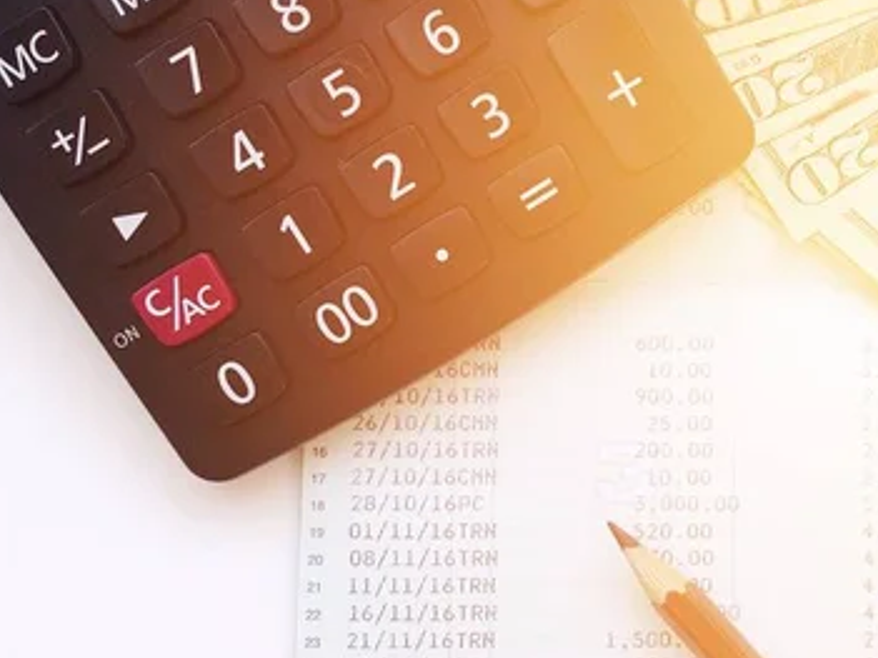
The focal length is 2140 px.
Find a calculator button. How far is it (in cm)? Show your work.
Position in the image: (621, 86)
Opposite edges: (579, 18), (664, 156)
Size in the image = √((664 − 579)² + (156 − 18)²) = 162 px
Actual size ≈ 2.3 cm
Distance from the camera = focal length × actual size / size in the image = 2140 × 2.3 / 162 = 30.4 cm
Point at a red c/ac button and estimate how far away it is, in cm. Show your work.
Position in the image: (186, 301)
Opposite edges: (143, 321), (226, 281)
Size in the image = √((226 − 143)² + (321 − 281)²) = 92 px
Actual size ≈ 1.3 cm
Distance from the camera = focal length × actual size / size in the image = 2140 × 1.3 / 92 = 30.2 cm
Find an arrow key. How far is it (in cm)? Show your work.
Position in the image: (133, 221)
Opposite edges: (93, 241), (173, 201)
Size in the image = √((173 − 93)² + (241 − 201)²) = 89 px
Actual size ≈ 1.3 cm
Distance from the camera = focal length × actual size / size in the image = 2140 × 1.3 / 89 = 31.3 cm
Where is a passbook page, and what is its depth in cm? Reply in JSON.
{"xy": [744, 504], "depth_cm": 32.6}
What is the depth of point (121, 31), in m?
0.311
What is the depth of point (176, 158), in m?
0.314
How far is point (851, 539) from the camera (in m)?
0.325
